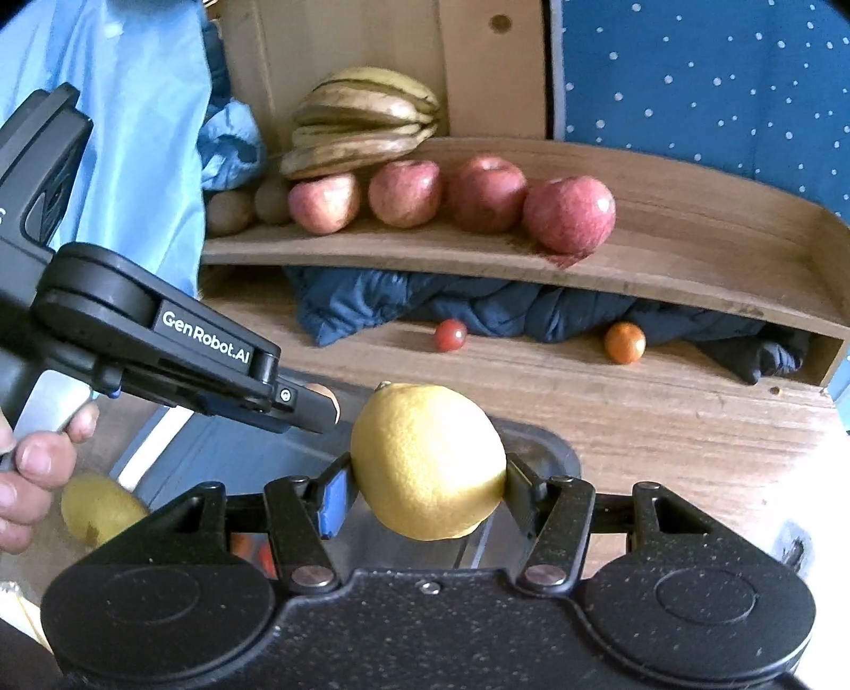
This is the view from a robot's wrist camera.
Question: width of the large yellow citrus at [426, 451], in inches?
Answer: Roughly 1.9 in.

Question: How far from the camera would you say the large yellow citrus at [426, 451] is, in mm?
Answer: Roughly 114 mm.

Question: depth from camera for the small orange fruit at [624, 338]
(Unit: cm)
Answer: Roughly 27.2 cm.

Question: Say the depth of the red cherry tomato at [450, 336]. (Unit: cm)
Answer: Roughly 30.2 cm.

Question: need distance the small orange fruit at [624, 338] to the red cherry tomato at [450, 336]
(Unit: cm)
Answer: Roughly 13.4 cm.

